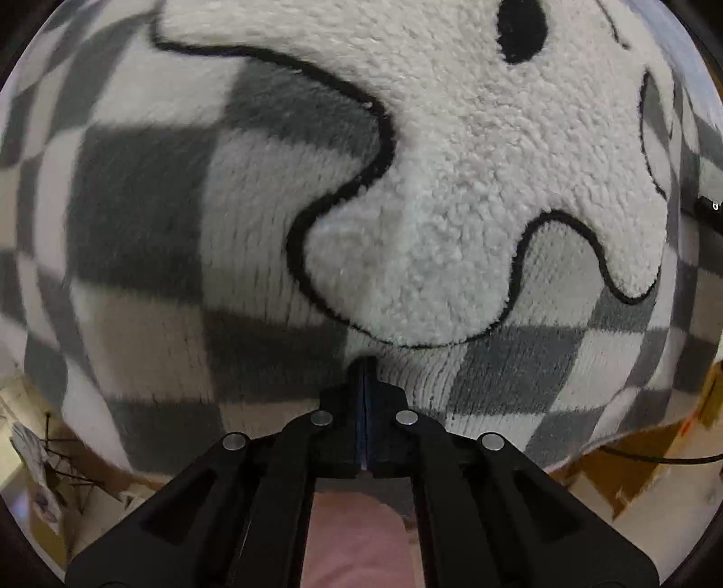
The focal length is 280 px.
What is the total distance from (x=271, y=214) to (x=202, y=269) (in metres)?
0.034

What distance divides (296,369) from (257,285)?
0.037 metres

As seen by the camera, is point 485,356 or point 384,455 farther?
point 485,356

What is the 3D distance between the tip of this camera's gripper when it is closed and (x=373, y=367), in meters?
0.026

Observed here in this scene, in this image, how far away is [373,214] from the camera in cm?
9.1

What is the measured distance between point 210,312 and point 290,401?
0.164 feet

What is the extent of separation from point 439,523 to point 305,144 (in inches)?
4.33

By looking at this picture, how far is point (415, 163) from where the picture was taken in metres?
0.086

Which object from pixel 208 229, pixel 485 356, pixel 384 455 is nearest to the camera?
pixel 384 455

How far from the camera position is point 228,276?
93 millimetres

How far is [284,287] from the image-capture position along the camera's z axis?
9.6 centimetres

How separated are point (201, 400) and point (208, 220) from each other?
83 mm

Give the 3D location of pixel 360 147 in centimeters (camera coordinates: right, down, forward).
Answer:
(0.0, -4.8, 8.3)

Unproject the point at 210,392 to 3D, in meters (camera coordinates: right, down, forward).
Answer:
(-0.069, 0.046, 0.107)

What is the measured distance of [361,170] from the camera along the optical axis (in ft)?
0.280

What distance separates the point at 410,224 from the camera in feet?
0.305

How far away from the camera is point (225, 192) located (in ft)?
0.274

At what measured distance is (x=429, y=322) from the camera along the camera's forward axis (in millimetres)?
106

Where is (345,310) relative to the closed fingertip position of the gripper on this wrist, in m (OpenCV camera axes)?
(-0.006, -0.028, -0.030)

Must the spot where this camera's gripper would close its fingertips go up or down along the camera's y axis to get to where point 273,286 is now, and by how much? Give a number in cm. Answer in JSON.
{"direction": "up", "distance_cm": 3.6}

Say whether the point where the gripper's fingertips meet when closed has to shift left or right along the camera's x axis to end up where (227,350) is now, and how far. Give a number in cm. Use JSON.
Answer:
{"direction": "left", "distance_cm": 5.4}

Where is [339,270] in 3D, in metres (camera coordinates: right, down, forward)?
(-0.008, -0.007, 0.096)

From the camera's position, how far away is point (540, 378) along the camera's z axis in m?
0.124

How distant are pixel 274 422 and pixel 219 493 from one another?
0.069 metres

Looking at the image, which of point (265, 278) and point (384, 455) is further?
point (265, 278)

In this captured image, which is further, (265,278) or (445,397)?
(445,397)

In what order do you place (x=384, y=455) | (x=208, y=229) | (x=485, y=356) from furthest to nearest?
(x=485, y=356) > (x=208, y=229) > (x=384, y=455)
